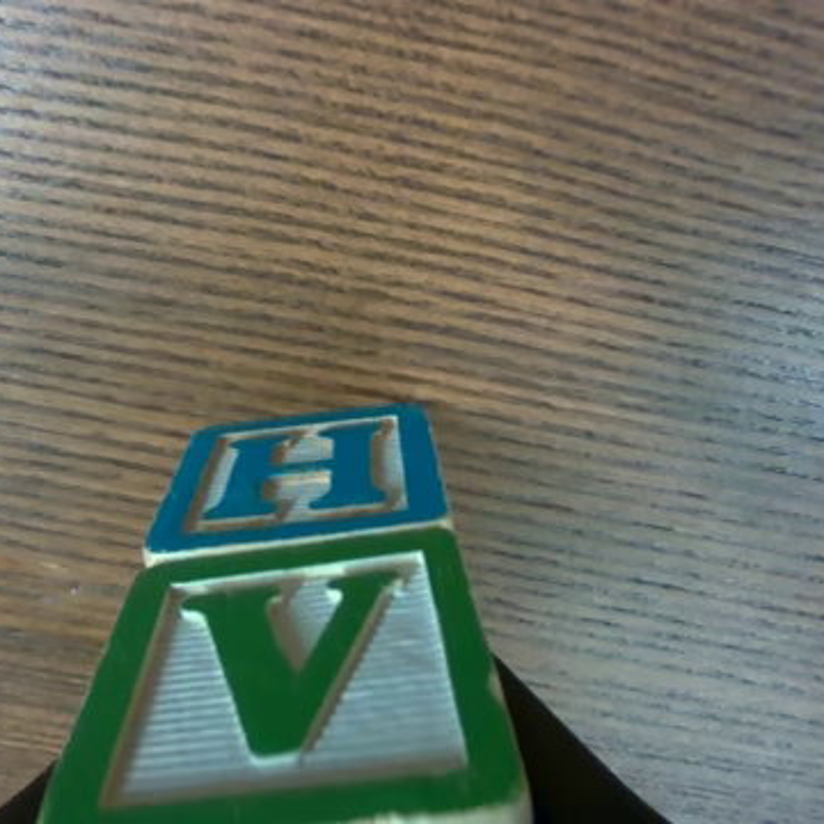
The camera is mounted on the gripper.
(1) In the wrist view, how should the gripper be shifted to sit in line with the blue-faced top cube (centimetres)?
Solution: 0.2 cm left / 3.2 cm up
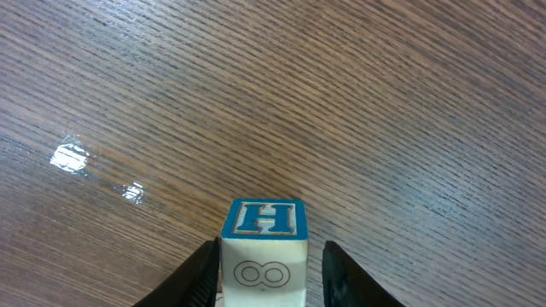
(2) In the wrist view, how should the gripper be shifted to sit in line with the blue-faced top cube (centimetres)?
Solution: 0.2 cm left / 0.7 cm up
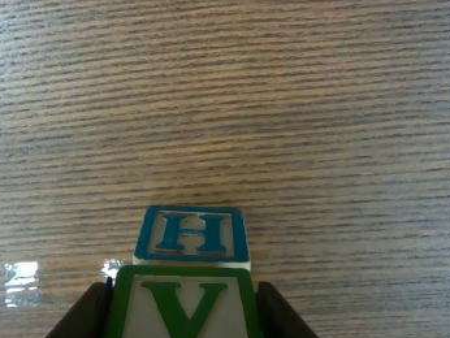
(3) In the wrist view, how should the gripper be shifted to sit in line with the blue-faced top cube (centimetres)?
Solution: 0.2 cm right / 0.4 cm up
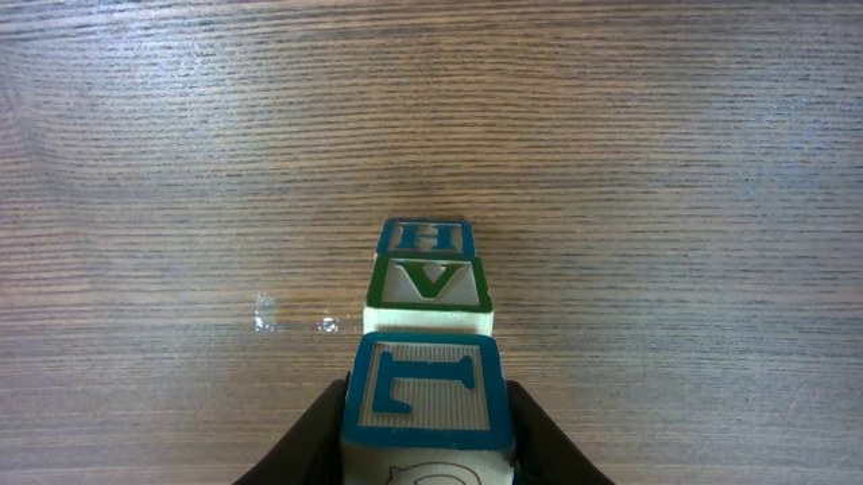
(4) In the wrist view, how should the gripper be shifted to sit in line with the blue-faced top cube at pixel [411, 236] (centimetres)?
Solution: 0.5 cm left / 1.5 cm up
